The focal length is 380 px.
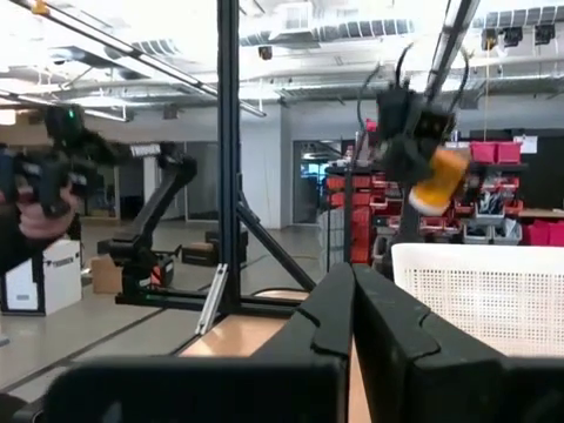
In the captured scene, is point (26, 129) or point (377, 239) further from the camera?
point (26, 129)

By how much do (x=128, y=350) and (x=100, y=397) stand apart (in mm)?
2963

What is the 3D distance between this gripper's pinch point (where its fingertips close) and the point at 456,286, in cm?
30.9

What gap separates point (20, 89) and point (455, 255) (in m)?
5.86

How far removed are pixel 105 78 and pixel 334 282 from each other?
18.230 feet

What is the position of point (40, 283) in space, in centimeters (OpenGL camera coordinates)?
(-192.5, -58.0, -319.2)

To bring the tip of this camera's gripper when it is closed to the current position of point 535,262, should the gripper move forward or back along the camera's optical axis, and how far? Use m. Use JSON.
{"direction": "forward", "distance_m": 0.242}

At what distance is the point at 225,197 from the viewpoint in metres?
0.79

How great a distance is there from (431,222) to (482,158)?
45.2cm

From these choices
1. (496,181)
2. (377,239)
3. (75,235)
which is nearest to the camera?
(496,181)

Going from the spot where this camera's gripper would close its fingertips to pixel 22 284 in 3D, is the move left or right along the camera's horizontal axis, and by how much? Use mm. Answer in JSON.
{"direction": "left", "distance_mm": 2100}

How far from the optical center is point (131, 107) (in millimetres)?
5121

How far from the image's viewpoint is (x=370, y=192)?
2.48m

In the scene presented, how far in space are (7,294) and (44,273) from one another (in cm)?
38.4

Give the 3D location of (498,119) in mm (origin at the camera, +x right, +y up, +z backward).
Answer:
(2474, 1052, -4146)

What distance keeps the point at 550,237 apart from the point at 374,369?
2348mm

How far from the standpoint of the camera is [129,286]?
2.905 feet

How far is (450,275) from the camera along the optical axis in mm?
370

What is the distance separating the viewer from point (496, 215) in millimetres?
1964

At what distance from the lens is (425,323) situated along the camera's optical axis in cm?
6.6

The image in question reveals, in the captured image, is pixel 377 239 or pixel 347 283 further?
pixel 377 239

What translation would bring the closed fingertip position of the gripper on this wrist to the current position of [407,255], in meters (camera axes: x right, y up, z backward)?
(0.109, -0.026, -0.271)

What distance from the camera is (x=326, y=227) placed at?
276.4 centimetres

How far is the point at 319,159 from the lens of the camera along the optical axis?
16.028ft

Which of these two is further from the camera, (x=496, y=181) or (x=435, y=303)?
(x=496, y=181)

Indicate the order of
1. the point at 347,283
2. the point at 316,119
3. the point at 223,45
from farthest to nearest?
the point at 316,119, the point at 223,45, the point at 347,283

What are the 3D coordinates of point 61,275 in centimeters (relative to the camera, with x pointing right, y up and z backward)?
(-185.7, -54.4, -336.4)
